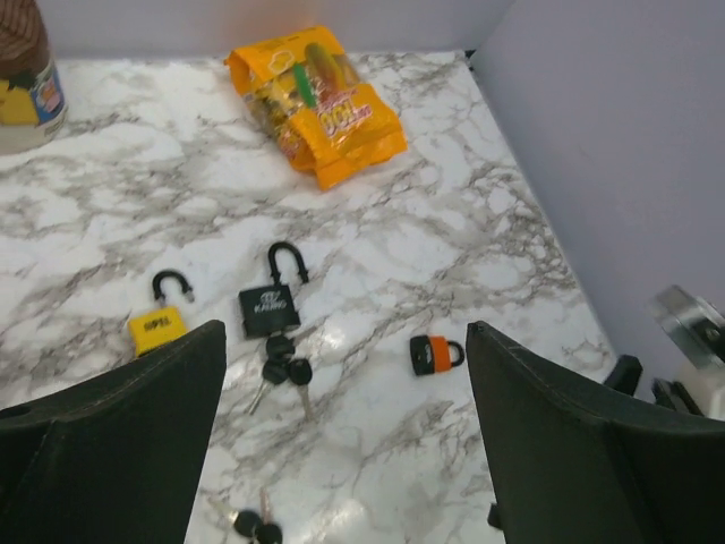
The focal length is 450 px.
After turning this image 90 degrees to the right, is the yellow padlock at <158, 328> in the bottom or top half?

Top.

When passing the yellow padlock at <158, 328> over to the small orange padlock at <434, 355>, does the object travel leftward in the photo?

No.

